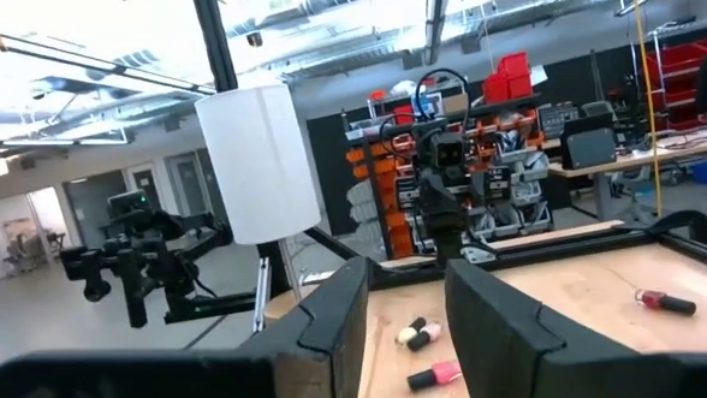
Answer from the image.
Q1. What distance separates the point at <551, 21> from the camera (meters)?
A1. 4.617 meters

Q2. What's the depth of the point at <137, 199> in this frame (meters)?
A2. 0.780 meters

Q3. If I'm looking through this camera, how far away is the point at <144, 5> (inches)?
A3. 133.4 inches

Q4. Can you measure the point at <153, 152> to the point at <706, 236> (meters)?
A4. 5.314 meters

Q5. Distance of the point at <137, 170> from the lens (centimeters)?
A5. 491.4 centimeters

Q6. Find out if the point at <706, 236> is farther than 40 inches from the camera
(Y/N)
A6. N

